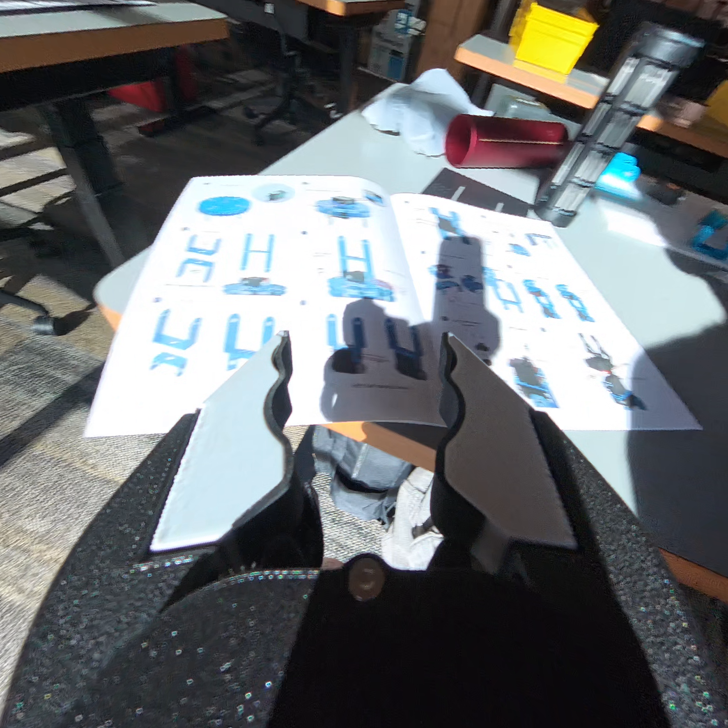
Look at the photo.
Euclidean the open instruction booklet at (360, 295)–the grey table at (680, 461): 264 mm
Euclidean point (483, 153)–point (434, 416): 422 mm
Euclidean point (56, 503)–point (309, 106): 2716 mm
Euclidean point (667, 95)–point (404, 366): 2079 mm
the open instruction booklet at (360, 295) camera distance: 264 mm
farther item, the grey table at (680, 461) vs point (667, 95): point (667, 95)
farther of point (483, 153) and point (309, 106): point (309, 106)
